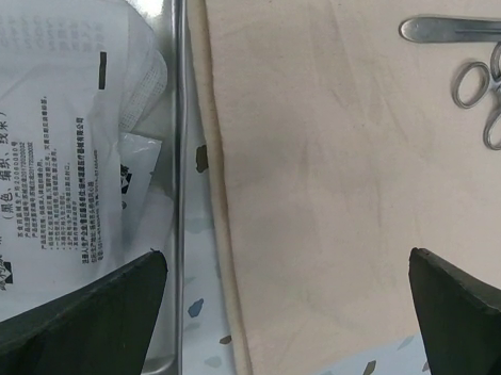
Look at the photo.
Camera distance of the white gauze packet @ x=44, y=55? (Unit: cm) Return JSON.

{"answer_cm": 13.7}

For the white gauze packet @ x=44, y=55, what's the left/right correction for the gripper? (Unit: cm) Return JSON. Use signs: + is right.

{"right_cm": -8.0}

